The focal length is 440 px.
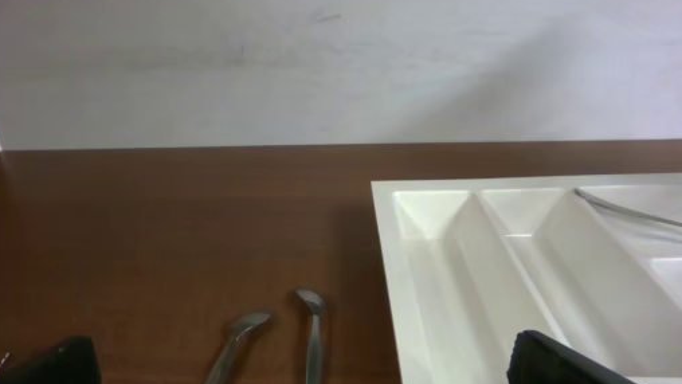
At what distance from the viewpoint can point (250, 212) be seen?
1.558ft

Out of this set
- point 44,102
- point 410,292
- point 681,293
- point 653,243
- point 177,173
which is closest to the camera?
point 410,292

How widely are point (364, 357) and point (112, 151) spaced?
0.526 metres

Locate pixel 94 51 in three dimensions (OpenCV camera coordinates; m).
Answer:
(-0.340, -0.194, 0.578)

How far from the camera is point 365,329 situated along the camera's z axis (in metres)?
0.325

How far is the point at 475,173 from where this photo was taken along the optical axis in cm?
54.4

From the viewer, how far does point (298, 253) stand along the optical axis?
409mm

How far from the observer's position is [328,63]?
1.913 ft

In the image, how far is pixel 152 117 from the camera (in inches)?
24.44

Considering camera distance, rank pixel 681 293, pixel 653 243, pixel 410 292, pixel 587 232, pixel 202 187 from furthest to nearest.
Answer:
pixel 202 187 > pixel 653 243 > pixel 587 232 > pixel 681 293 > pixel 410 292

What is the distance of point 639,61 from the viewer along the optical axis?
577mm

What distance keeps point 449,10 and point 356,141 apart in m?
0.205

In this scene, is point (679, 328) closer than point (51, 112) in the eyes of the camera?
Yes

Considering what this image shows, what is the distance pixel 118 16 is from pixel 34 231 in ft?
0.980

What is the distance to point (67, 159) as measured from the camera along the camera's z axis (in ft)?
2.020

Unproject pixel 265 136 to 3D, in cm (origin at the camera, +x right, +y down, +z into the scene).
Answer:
(-11.2, -8.1, 63.2)

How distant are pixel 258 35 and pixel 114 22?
194mm

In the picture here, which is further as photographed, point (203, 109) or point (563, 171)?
point (203, 109)

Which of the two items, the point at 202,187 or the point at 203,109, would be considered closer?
the point at 202,187

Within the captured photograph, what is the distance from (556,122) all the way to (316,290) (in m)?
0.439

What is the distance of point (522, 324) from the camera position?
302 millimetres

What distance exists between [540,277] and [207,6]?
1.611 ft

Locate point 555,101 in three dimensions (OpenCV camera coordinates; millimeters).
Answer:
(283, -120, 602)
